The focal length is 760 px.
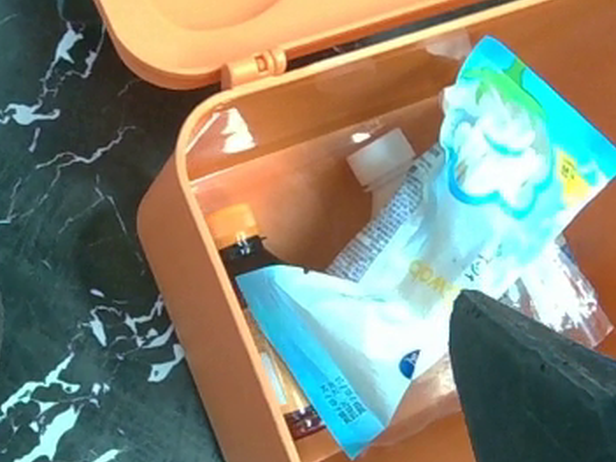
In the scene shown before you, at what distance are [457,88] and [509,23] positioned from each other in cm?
3.1

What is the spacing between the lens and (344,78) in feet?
0.894

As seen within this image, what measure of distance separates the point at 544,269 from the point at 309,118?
0.116 meters

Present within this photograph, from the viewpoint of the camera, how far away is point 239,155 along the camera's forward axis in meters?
0.344

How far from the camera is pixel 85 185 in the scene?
1.100ft

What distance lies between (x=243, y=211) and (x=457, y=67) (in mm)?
112

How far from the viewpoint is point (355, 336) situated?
0.288m

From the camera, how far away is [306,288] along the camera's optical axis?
0.284 m

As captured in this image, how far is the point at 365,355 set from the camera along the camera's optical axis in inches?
11.44

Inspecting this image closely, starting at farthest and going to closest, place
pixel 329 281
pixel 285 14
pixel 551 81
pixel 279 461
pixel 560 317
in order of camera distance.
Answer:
pixel 551 81 > pixel 560 317 > pixel 329 281 > pixel 285 14 > pixel 279 461

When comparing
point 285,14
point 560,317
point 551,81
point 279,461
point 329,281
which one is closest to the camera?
point 279,461

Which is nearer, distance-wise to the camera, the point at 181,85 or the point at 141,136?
the point at 181,85

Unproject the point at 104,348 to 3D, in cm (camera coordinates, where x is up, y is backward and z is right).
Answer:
(-5.2, -32.8, -9.0)

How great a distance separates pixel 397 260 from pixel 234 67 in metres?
0.115

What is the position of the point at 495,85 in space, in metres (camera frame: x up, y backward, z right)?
(0.056, -0.296, 0.071)

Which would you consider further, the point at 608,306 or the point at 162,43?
the point at 608,306

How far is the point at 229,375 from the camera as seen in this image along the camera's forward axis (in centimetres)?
26.0

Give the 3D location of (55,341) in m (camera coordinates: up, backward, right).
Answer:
(-0.048, -0.321, -0.110)

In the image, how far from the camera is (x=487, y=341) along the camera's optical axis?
132 millimetres

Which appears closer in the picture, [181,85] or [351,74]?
[181,85]

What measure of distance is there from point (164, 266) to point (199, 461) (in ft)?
0.313

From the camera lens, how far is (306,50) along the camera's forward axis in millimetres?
255

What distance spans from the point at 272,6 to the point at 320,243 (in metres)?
0.133
